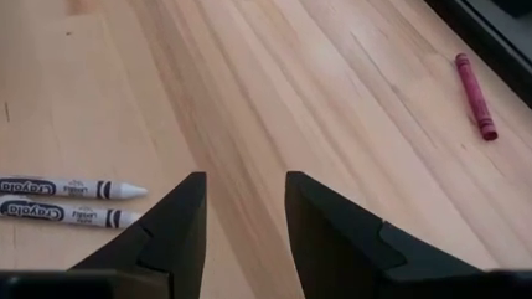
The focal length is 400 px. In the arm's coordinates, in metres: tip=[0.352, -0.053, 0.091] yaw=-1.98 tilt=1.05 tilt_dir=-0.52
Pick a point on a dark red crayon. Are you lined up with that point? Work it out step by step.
Dark red crayon: at (483, 118)
Where the gripper would land if lowered vertically: (197, 290)
Gap right in the image ≈ 0.206 m
Gap up in the image ≈ 0.128 m
Image right, in the arm's axes = (cos(yaw), sin(yaw)) = (cos(-1.98), sin(-1.98)) = (-0.398, -0.917)
Image up, in the arm's axes = (-sin(yaw), cos(yaw)) = (0.917, -0.398)
Move = gap right × image right + gap up × image up = 0.206 × (-0.398, -0.917) + 0.128 × (0.917, -0.398) = (0.035, -0.240) m
Target = tip + move = (0.352, -0.053) + (0.035, -0.240) = (0.387, -0.293) m
Distance to move = √(0.035² + (-0.240)²) = 0.243 m
Lined up (within 0.02 m)? 0.243 ≥ 0.02, so no
